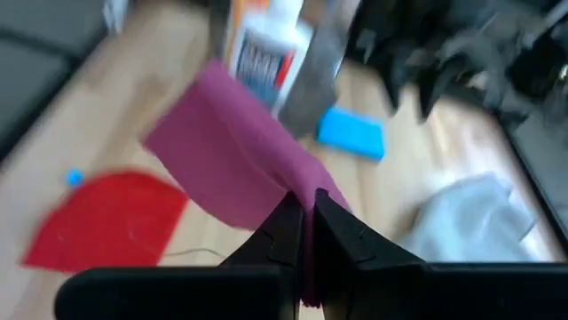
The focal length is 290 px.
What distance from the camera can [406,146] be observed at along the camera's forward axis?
470 mm

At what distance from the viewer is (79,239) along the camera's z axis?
0.24m

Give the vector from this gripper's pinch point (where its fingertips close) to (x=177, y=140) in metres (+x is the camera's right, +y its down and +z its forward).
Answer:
(-0.057, -0.027, 0.019)

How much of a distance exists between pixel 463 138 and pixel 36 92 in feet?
2.14

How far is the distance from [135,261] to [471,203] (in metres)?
0.42

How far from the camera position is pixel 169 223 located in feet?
0.91

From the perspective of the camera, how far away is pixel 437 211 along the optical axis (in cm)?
37.1

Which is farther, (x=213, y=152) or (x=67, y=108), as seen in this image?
(x=67, y=108)

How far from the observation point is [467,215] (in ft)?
1.29

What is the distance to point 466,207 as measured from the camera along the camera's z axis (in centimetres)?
39.9

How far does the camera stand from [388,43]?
0.33 meters

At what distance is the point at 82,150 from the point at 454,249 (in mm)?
443

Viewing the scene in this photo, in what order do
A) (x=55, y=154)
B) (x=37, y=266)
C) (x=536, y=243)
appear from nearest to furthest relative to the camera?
(x=37, y=266)
(x=55, y=154)
(x=536, y=243)

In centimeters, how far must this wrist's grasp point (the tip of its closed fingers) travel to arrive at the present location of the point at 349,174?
29.6

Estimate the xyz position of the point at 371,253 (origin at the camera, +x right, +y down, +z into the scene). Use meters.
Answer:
(0.019, 0.020, 0.061)

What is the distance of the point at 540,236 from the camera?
0.45 m

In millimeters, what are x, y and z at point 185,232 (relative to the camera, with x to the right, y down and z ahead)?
(-94, 73, 283)

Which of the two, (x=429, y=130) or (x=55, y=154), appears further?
(x=429, y=130)

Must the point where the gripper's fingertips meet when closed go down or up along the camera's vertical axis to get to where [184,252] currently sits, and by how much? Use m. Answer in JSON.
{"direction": "down", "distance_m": 0.070}

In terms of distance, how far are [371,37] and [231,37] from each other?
0.529 feet

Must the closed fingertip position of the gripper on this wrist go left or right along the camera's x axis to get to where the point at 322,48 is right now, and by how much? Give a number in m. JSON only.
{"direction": "right", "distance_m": 0.031}

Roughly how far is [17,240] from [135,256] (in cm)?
9.2

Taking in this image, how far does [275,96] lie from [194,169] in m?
0.19

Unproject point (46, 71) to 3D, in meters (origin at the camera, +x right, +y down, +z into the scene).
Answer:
(-0.268, -0.099, 0.325)

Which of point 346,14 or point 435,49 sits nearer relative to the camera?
point 346,14

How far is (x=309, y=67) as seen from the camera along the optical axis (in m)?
0.30

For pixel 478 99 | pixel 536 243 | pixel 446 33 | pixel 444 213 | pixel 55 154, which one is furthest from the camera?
pixel 478 99
